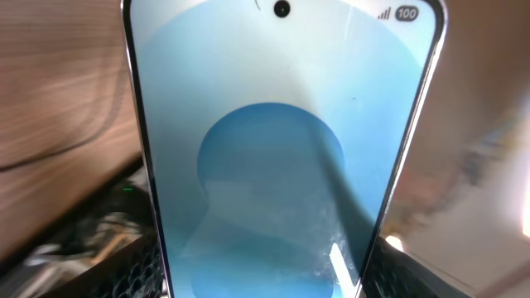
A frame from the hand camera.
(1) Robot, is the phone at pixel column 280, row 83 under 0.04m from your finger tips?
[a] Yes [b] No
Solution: b
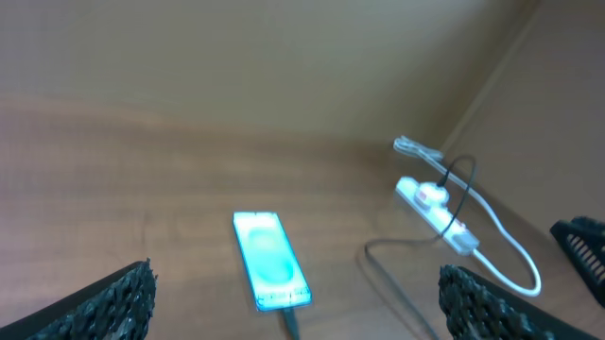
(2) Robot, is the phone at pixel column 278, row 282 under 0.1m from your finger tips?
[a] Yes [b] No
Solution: b
